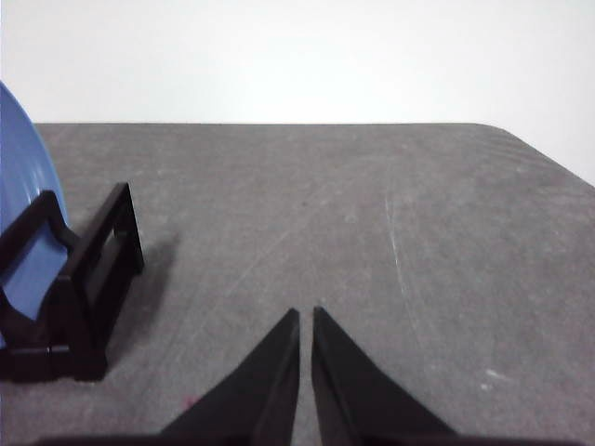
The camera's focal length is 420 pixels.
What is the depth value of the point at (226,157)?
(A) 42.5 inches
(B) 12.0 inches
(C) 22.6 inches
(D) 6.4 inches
(C)
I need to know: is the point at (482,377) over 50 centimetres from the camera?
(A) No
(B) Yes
(A)
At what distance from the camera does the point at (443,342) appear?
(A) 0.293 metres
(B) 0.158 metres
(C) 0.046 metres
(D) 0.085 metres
(A)
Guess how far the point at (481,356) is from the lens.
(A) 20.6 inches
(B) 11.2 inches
(B)
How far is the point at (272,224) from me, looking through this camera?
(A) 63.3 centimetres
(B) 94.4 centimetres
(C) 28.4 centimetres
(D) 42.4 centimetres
(D)
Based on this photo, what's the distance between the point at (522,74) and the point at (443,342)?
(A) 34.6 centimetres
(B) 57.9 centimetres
(B)
